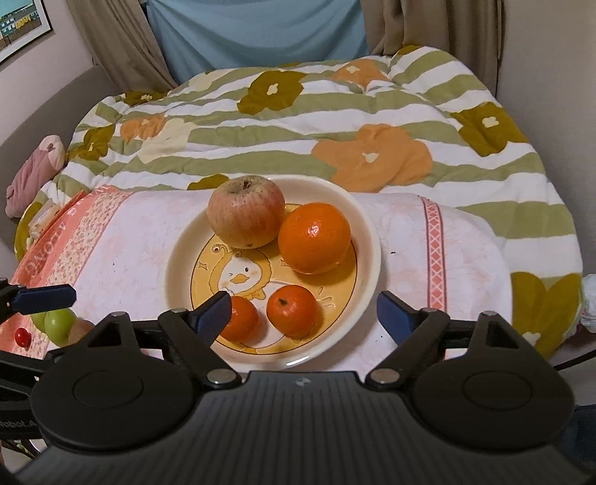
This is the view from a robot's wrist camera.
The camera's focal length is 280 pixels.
what is distance of point (523, 183) to the camera
In centimeters, please.
approx. 41.7 centimetres

How do point (133, 377) and point (513, 275) compare, which is closer to the camera?
point (133, 377)

Estimate how far from the lens point (483, 135) is. In centimeters, please.
approx. 58.5 centimetres

Is the distance from the camera to point (332, 11) greater than the distance to point (365, 187)? Yes or no?
yes

Could you estimate how far point (314, 290) is from the camera, in centimeters?
approx. 23.5 centimetres

Not the pixel distance, the real one: how far is point (513, 275) from point (332, 11), in centimeters?
approx. 132.1 centimetres

